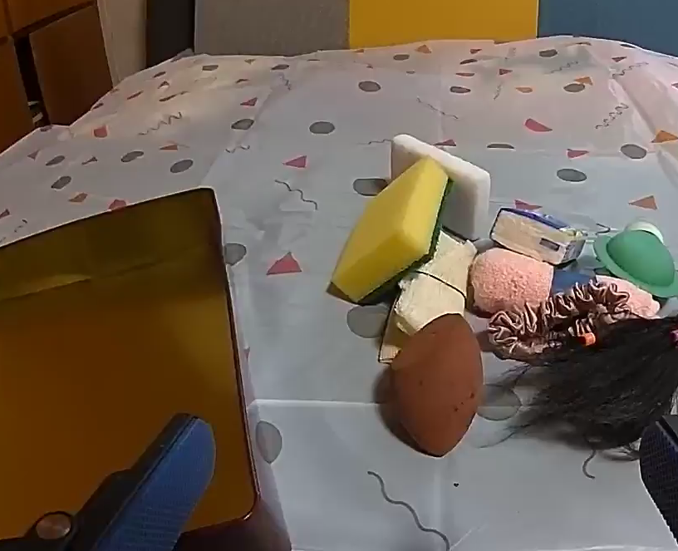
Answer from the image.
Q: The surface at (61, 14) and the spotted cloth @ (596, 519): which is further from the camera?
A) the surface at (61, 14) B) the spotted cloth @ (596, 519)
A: A
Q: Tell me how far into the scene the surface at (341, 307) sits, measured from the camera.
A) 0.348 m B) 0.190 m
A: A
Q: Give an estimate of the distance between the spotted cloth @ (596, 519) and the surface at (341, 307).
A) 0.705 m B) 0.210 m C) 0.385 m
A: B
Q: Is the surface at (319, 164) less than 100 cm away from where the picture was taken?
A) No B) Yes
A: B
